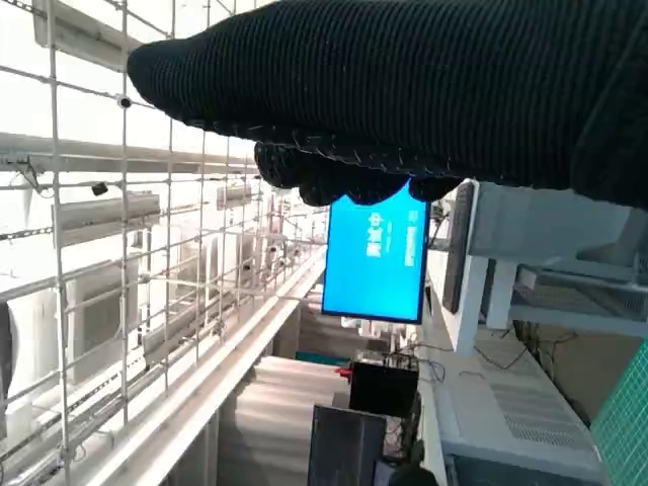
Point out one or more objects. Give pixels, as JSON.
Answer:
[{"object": "blue screen", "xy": [375, 258]}]

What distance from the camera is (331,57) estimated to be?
0.062 metres

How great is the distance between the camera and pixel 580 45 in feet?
0.165

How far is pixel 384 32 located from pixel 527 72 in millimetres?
21

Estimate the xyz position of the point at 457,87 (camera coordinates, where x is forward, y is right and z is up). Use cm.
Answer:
(5.7, 1.9, 2.2)

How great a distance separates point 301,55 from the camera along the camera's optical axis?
0.063 meters

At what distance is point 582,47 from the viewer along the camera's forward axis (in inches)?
1.97

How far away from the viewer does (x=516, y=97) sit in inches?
2.15

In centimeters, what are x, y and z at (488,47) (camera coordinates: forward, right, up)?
(5.5, 2.2, 2.6)

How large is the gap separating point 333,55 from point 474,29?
2.0 centimetres

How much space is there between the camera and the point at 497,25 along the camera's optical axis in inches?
2.15

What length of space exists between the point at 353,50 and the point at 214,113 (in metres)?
0.027

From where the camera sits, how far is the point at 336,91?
0.205 feet

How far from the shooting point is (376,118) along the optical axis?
0.062 meters
